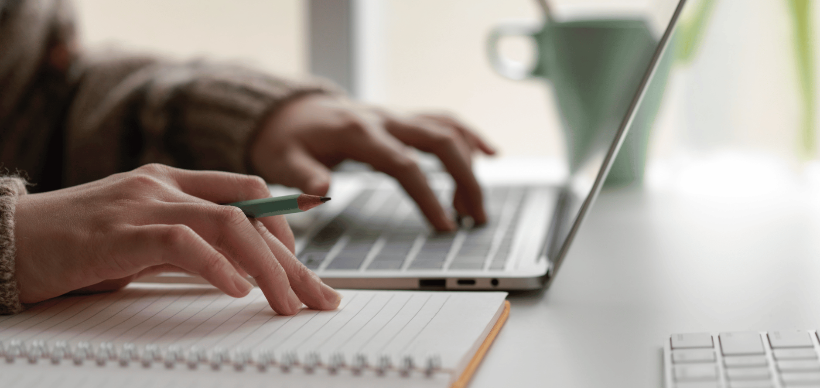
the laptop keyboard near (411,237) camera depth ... 0.54 m.
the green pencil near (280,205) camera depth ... 0.41 m.
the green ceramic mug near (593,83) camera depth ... 0.67 m.
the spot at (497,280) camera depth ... 0.45 m.
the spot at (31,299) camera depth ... 0.41 m.
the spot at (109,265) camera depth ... 0.40 m.
